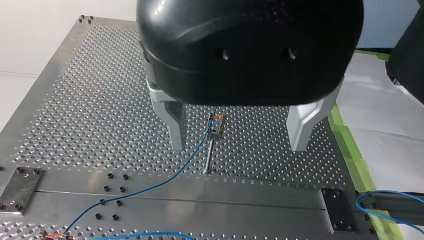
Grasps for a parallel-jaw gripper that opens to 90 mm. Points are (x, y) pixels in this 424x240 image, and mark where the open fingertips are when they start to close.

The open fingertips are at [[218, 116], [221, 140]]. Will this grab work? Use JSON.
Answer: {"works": true}

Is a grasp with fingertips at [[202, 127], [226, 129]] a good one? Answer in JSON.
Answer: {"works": true}

